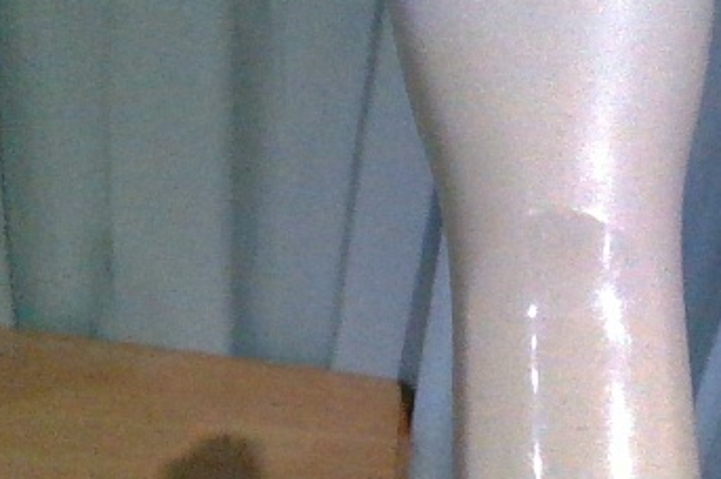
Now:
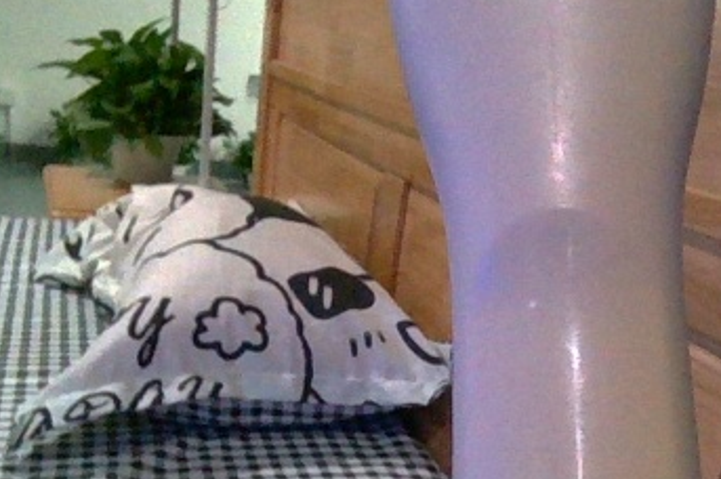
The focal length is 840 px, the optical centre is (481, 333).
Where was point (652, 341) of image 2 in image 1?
moved
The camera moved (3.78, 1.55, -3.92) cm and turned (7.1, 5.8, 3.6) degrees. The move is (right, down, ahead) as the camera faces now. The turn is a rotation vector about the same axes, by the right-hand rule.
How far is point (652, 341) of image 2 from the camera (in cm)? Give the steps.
Match in image 1: it moved, so can't triangulate
Depth ≈ 7.7 cm
